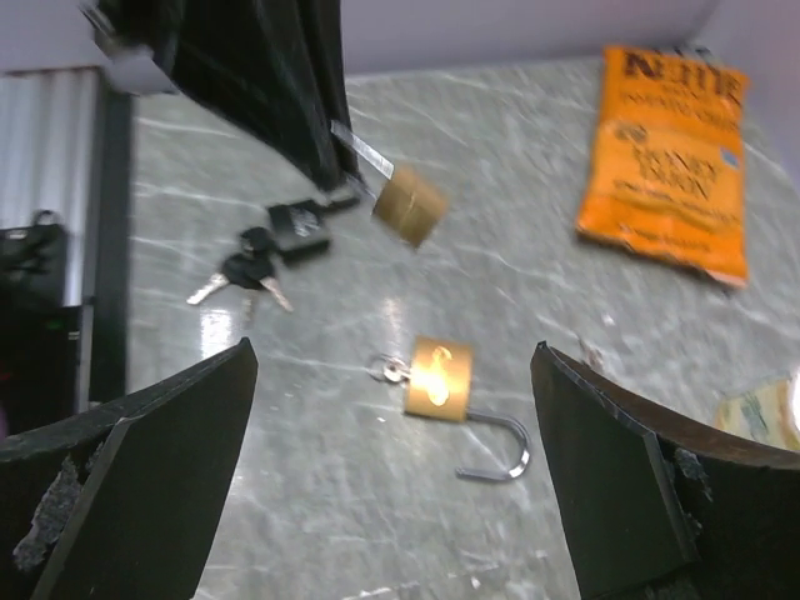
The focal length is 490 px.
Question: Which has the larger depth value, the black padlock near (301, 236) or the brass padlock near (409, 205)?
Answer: The black padlock.

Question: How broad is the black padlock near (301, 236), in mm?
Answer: Approximately 48mm.

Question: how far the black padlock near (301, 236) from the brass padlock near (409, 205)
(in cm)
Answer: Approximately 26.6cm.

